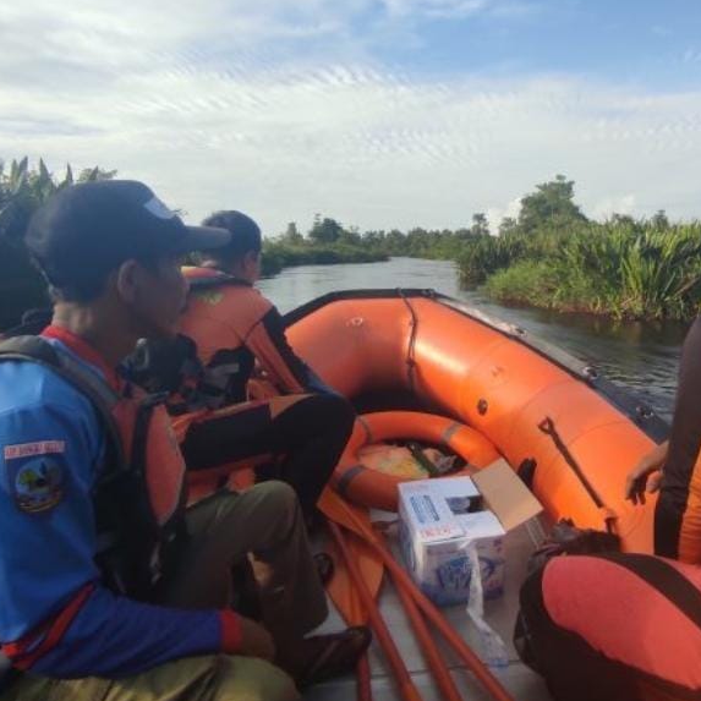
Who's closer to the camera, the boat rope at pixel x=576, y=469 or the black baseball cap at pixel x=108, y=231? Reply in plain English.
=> I'd say the black baseball cap.
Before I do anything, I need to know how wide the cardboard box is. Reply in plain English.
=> It's about 0.31m across.
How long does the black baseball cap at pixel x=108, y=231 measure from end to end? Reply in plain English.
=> 0.30m end to end.
